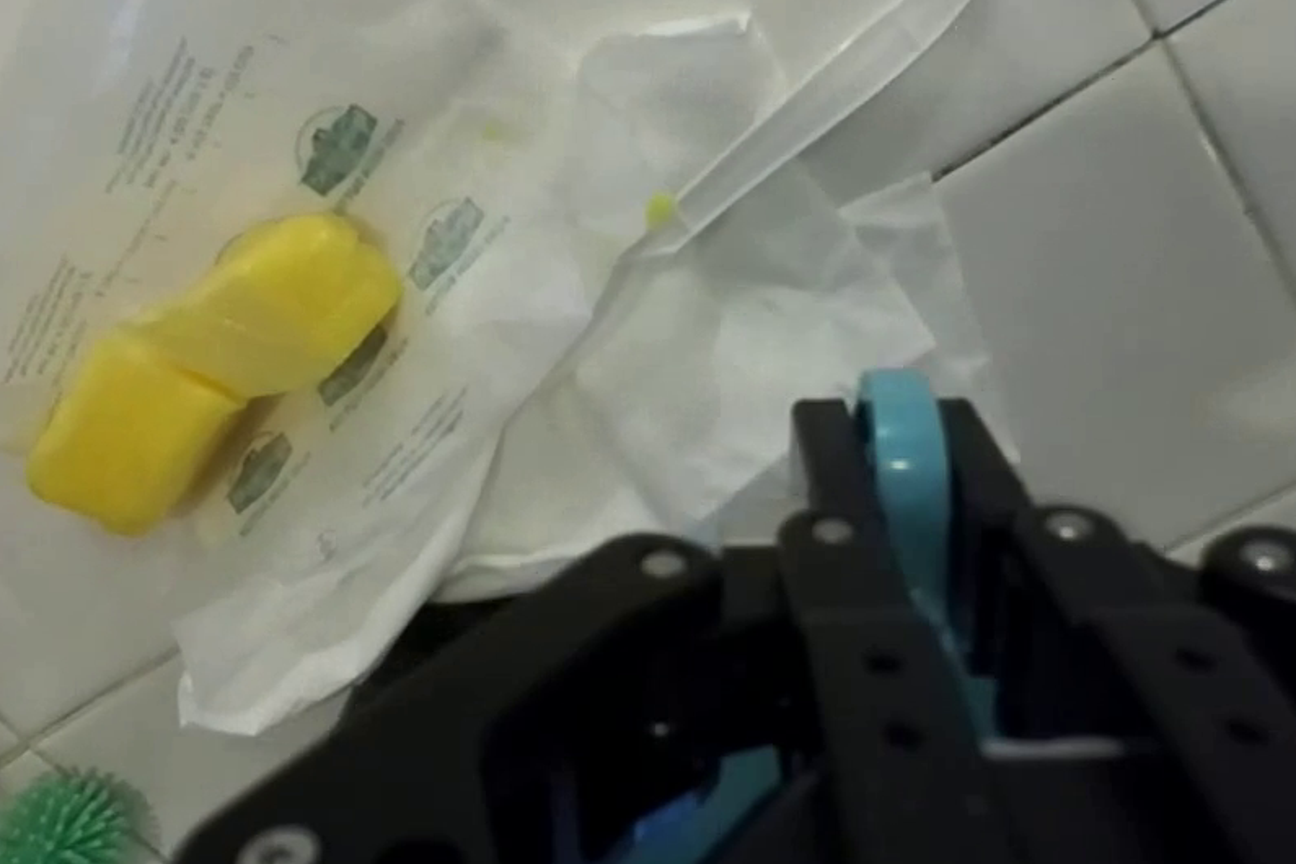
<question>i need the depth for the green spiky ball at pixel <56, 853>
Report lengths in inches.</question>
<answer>12.2in.</answer>
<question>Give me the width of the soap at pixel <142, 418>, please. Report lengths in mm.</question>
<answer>32mm.</answer>
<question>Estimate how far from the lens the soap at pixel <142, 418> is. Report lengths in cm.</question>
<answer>25.0cm.</answer>
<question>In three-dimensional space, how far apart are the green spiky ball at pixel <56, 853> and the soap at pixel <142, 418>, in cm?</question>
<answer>14.0cm.</answer>
